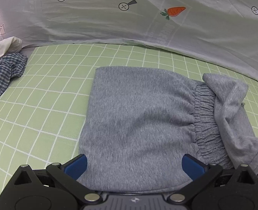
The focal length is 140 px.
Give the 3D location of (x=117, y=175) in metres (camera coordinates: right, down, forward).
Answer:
(-0.015, 0.090, 0.168)

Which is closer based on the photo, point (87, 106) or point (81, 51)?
point (87, 106)

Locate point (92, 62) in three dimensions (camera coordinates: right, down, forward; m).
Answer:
(-0.091, -0.107, 0.344)

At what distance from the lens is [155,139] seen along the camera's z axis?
19.8 cm

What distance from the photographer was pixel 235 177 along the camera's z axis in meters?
0.06

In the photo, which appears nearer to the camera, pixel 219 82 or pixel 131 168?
pixel 131 168

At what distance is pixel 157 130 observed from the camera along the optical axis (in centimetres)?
21.0

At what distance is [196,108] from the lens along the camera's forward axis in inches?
9.10

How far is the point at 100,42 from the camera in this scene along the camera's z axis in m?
0.40

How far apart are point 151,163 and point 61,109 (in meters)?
0.18

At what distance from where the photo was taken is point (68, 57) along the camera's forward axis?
36.3 centimetres

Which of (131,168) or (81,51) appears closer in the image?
(131,168)

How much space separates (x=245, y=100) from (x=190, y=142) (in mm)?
253

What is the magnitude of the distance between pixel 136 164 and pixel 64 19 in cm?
45.2

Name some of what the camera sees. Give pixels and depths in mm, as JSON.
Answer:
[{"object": "grey sweatpants", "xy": [135, 120], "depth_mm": 212}]

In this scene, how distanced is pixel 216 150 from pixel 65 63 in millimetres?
383

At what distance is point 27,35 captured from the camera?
0.42 meters

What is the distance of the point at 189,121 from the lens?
215 mm
